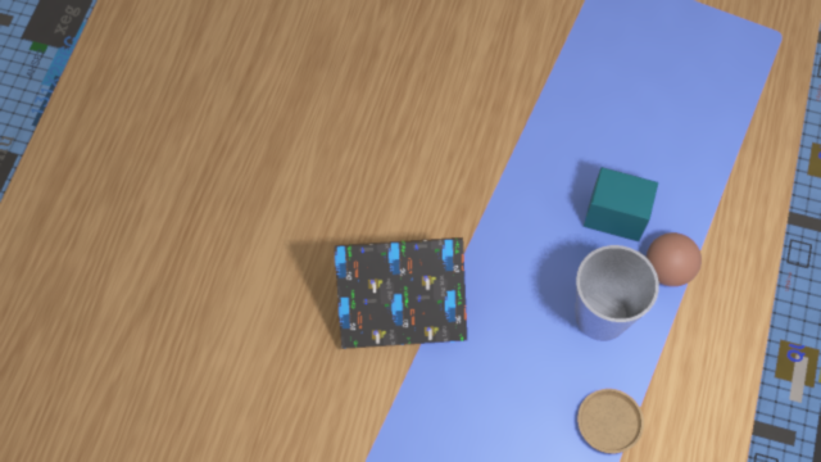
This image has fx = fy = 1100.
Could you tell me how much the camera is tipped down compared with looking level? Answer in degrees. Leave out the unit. 67
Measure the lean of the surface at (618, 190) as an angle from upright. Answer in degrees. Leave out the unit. 90
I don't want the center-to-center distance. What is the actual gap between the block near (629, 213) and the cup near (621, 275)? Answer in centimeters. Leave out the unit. 5.7
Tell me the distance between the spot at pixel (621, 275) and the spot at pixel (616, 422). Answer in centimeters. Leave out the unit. 14.8
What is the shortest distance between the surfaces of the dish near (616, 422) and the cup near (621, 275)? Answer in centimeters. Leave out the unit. 5.1
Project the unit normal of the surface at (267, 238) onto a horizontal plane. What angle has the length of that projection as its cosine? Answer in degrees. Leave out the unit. 90
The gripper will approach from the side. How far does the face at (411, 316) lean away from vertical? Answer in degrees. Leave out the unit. 53
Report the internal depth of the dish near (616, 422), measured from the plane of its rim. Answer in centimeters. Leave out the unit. 0.8
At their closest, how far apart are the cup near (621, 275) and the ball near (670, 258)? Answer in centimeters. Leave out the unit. 3.0
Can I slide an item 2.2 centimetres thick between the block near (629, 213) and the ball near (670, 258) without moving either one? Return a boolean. False
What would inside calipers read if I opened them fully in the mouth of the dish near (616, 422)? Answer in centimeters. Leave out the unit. 6.0
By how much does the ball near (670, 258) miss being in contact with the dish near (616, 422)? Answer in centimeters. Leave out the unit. 12.1
